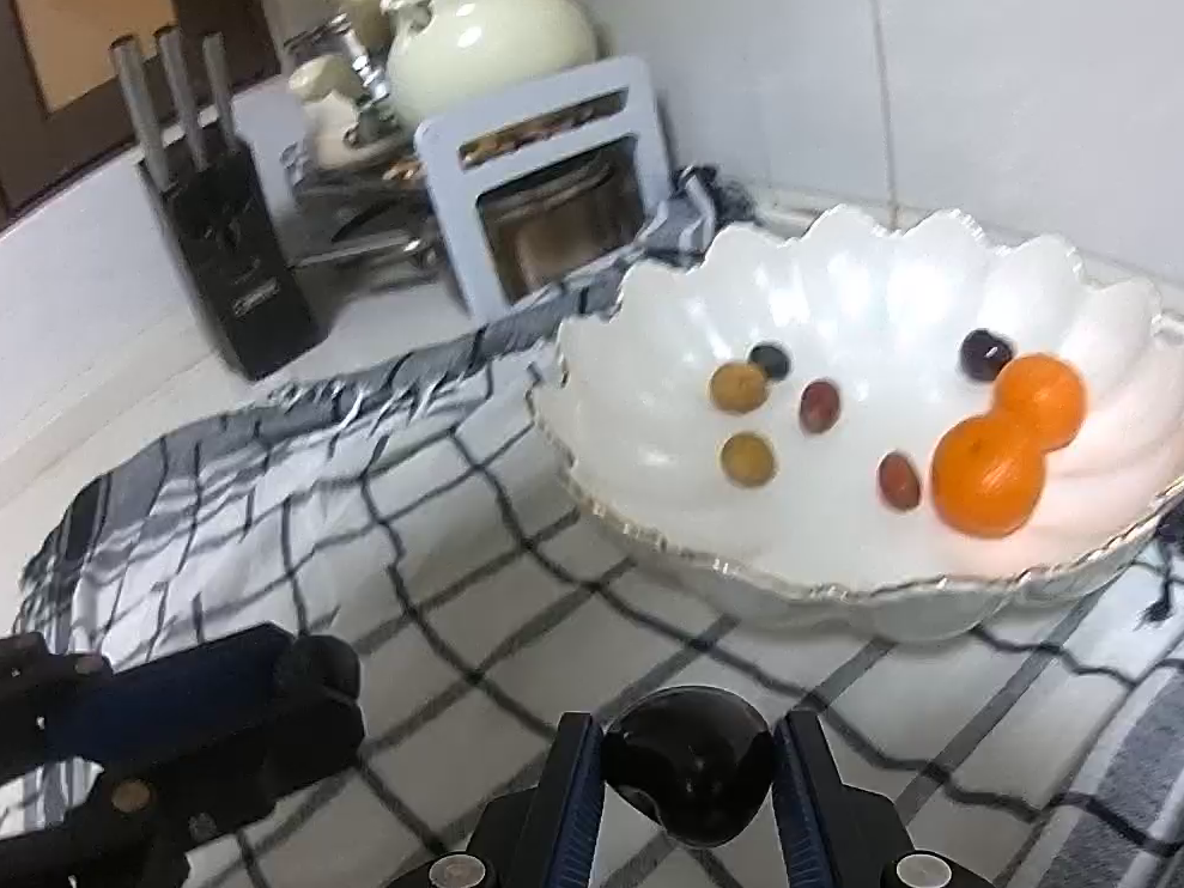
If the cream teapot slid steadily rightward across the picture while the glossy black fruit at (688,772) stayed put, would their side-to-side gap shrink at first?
yes
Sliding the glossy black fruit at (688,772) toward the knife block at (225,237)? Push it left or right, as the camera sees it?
left
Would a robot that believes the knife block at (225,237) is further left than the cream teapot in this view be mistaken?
no
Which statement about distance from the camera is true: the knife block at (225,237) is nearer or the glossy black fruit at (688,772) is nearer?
the glossy black fruit is nearer
